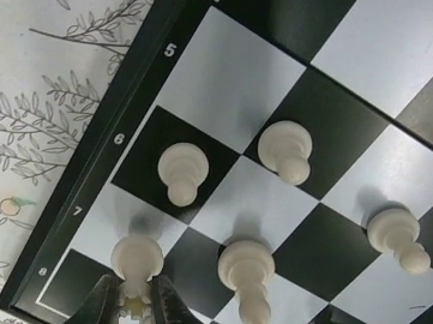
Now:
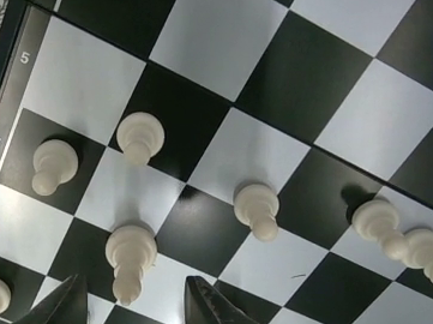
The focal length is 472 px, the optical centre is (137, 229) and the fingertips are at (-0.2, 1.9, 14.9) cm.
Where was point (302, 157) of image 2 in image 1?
out of view
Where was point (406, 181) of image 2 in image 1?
out of view
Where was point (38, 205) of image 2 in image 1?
[151, 211]
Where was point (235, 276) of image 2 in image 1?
[348, 302]
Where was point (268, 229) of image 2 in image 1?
[417, 261]
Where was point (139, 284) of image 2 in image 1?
[268, 308]
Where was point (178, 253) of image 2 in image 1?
[295, 275]
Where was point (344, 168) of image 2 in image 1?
out of view
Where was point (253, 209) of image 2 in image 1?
[397, 237]
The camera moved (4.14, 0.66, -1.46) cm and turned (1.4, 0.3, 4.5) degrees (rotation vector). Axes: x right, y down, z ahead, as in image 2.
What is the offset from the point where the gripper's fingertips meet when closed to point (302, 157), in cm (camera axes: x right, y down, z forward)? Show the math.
In image 1: out of view, so can't triangulate
Estimated depth ≈ 16.3 cm
Right of the camera = (x - centre x) × depth / focal length = (302 - 137) × 16.3 / 472 = 5.7 cm
Down from the camera = (y - centre y) × depth / focal length = (157 - 229) × 16.3 / 472 = -2.5 cm
Offset = (right, down, depth) - fingertips = (5.7, -2.5, 16.3) - (-0.2, 1.9, 14.9) = (5.9, -4.4, 1.4) cm
Between the fingers? no
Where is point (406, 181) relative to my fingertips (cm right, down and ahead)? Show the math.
In image 1: out of view, so can't triangulate
Estimated depth ≈ 16.6 cm
Right of the camera = (x - centre x) × depth / focal length = (406 - 137) × 16.6 / 472 = 9.5 cm
Down from the camera = (y - centre y) × depth / focal length = (181 - 229) × 16.6 / 472 = -1.7 cm
Offset = (right, down, depth) - fingertips = (9.5, -1.7, 16.6) - (-0.2, 1.9, 14.9) = (9.7, -3.6, 1.7) cm
Between the fingers? no
